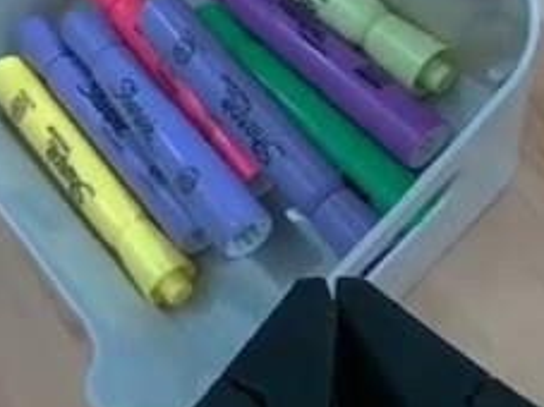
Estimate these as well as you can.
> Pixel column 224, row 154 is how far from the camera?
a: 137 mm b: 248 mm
b: 248 mm
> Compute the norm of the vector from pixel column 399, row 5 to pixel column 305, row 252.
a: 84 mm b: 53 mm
a: 84 mm
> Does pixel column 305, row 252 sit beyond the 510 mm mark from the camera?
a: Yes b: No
b: No
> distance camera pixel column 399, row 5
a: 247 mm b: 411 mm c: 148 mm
a: 247 mm
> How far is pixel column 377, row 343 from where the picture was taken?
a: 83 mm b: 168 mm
a: 83 mm
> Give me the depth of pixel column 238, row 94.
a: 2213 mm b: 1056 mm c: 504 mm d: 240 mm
d: 240 mm
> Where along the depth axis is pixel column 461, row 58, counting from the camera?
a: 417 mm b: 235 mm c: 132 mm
b: 235 mm
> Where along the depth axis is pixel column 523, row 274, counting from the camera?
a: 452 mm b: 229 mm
b: 229 mm
